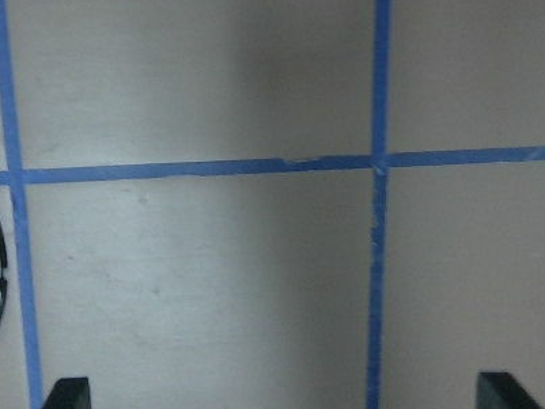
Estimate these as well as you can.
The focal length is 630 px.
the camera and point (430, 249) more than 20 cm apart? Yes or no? Yes.
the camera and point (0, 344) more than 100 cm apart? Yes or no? No.
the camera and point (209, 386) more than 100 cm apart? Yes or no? No.
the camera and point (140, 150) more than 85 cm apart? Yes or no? No.
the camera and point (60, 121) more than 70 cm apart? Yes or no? No.
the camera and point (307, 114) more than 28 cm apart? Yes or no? Yes.
